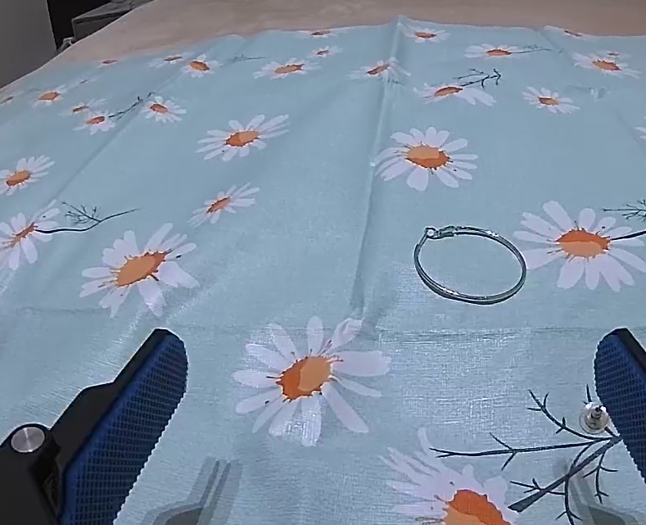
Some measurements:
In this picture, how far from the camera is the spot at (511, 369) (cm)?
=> 15.8 centimetres
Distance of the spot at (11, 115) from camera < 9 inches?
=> no
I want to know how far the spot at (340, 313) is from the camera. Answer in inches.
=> 7.3 inches
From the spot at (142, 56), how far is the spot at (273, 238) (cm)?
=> 48.1 centimetres
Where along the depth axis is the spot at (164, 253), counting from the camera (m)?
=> 0.228 metres
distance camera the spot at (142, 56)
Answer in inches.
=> 22.9 inches
